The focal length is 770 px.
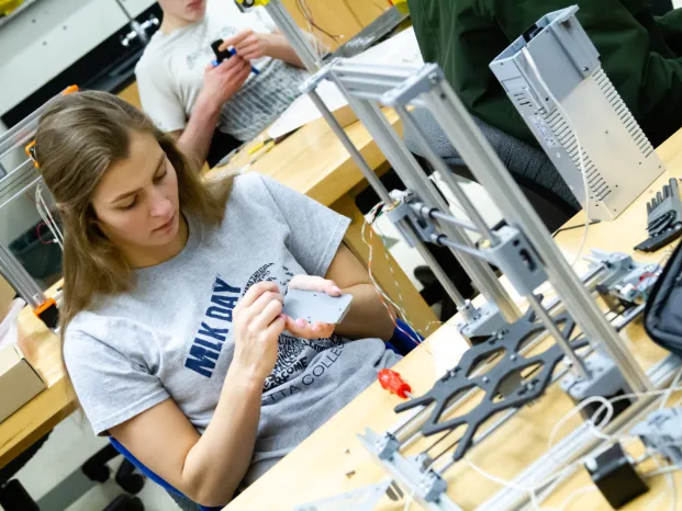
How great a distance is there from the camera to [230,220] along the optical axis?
1.48 metres

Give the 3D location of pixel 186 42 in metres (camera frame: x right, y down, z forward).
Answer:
(-0.56, -0.78, 2.80)

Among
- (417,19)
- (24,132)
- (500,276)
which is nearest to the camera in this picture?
(500,276)

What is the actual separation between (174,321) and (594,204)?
730 mm

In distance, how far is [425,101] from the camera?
69 cm

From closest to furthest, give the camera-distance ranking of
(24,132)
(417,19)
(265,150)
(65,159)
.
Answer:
(65,159) → (417,19) → (24,132) → (265,150)

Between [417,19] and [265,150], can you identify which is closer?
[417,19]

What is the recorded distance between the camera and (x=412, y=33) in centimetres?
219

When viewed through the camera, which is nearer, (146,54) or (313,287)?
(313,287)

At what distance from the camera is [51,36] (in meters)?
4.28

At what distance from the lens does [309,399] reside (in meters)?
1.33

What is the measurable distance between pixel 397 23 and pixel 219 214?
4.04 ft

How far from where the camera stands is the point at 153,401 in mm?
1274

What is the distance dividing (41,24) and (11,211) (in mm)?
1061

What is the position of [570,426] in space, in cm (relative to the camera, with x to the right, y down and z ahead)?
(26, 19, 86)

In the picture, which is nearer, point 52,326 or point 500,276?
point 500,276

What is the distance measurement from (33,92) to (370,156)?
319 centimetres

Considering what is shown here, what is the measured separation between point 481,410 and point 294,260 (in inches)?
26.9

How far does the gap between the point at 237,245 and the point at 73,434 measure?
247 centimetres

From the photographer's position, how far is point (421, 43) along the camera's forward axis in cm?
162

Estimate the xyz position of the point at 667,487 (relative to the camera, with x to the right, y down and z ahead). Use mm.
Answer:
(310, 220, 725)

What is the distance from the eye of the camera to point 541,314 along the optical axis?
773 mm

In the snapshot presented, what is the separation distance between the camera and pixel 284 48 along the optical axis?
265 centimetres
